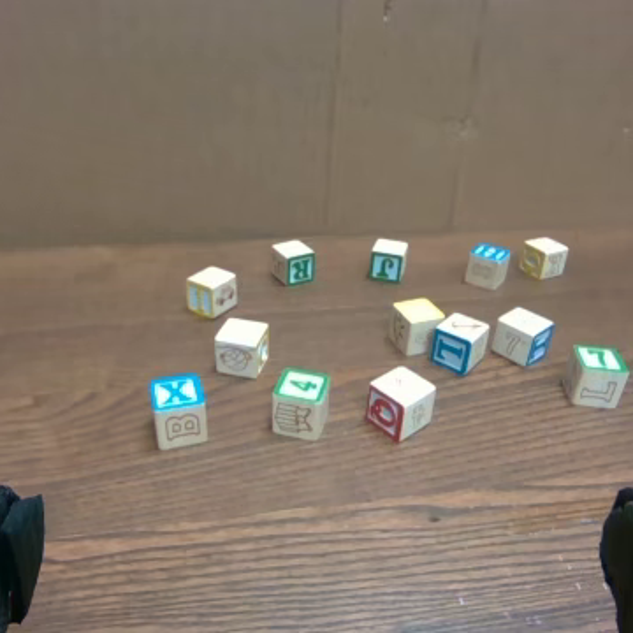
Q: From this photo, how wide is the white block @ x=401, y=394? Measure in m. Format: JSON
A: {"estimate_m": 0.044}
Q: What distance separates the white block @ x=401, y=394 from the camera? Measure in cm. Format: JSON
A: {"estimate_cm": 34.8}
